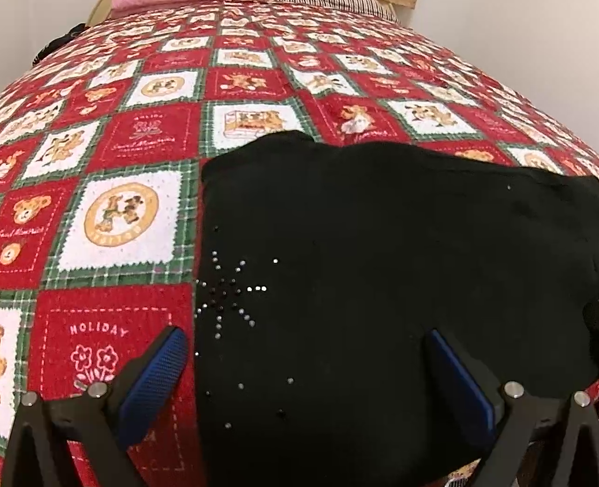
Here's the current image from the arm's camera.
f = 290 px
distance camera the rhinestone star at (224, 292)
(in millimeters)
about 103 millimeters

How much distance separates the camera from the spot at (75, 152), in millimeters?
about 180 millimeters

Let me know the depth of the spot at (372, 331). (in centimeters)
about 9.8 centimeters

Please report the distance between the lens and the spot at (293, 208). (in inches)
about 4.8 inches

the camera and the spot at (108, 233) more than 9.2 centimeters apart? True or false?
true

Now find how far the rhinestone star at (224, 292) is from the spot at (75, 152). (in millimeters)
about 205 millimeters

